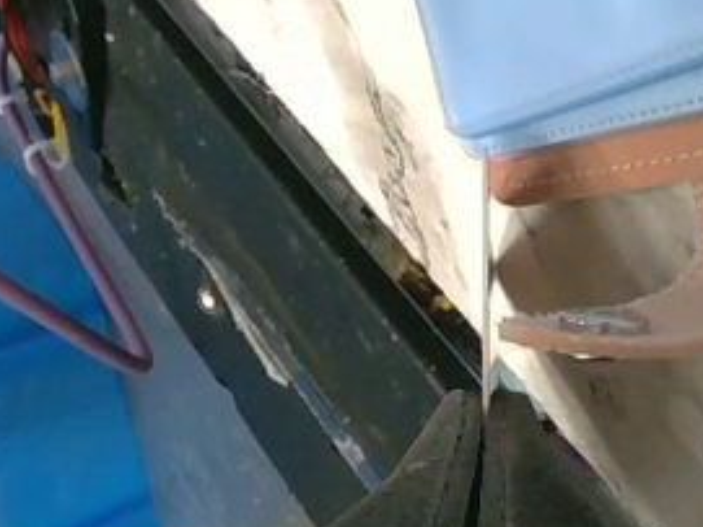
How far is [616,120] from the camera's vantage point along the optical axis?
135 millimetres

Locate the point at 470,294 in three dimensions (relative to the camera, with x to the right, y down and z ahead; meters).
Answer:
(0.025, 0.006, 0.209)

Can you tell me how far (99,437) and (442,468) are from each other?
0.467 meters

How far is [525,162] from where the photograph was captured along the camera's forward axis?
16.1cm

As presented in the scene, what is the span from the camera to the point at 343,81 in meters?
0.225

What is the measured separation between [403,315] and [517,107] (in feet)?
0.376

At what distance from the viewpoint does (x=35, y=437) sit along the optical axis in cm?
52.7

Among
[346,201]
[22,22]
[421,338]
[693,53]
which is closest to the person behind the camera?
[693,53]

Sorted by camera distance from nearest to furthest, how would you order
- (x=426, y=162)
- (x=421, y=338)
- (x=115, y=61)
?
(x=426, y=162) → (x=421, y=338) → (x=115, y=61)

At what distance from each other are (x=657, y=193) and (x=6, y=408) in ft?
1.382

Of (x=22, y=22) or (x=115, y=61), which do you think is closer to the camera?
(x=115, y=61)

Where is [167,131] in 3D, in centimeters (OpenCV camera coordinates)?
(-5.8, -4.3, 34.7)

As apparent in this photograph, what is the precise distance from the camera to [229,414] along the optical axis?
392 millimetres

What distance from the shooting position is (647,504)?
0.180 m

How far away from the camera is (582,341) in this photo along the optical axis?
116 millimetres

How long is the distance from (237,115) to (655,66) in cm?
19.5

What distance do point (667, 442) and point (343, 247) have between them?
121 mm

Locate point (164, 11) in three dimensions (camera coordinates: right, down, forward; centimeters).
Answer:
(-5.7, -7.8, 33.2)

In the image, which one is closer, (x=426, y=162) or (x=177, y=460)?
(x=426, y=162)

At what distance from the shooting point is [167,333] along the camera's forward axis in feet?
1.410

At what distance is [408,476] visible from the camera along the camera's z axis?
0.348ft

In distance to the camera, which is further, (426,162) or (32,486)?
(32,486)

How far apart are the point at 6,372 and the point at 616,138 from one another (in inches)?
16.12
